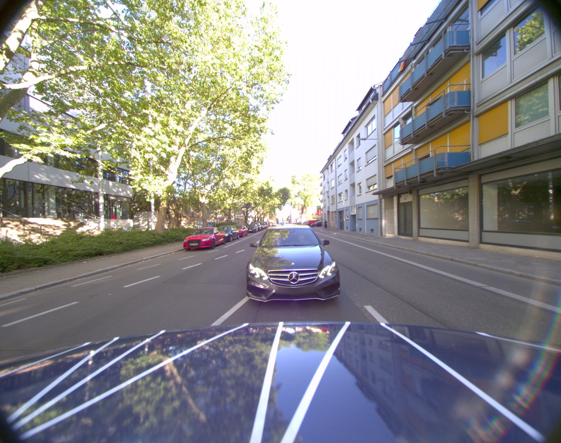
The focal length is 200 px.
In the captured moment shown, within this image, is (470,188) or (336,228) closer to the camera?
(470,188)

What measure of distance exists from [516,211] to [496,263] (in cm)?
997

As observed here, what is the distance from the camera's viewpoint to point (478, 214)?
29.0 feet

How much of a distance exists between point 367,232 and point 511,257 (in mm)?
13286

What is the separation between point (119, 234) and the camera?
12.0 m

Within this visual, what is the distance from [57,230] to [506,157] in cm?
2450

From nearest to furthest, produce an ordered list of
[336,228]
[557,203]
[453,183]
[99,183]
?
[453,183] < [557,203] < [99,183] < [336,228]

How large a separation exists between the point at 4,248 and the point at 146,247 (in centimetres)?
551

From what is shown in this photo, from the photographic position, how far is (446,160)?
356 inches

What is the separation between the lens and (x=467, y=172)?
345 inches

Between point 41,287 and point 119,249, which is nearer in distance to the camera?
point 41,287

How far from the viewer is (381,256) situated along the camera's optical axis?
9135 millimetres

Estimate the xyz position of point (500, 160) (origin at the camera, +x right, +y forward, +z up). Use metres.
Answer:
(7.69, 6.91, 2.21)

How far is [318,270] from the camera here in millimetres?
3612

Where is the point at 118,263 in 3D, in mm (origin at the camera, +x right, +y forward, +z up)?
(-7304, 8792, -1789)

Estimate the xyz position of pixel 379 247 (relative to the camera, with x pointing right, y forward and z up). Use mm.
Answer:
(6225, 12510, -1492)

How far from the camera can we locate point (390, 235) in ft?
54.5

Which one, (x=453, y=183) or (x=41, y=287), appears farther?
(x=453, y=183)

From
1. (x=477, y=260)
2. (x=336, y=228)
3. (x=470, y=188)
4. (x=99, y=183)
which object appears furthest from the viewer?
(x=336, y=228)

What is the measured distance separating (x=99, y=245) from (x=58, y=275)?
3.75m

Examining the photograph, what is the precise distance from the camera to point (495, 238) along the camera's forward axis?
817cm

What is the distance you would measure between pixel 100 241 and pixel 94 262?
2.39 metres

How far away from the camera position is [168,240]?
48.0 feet
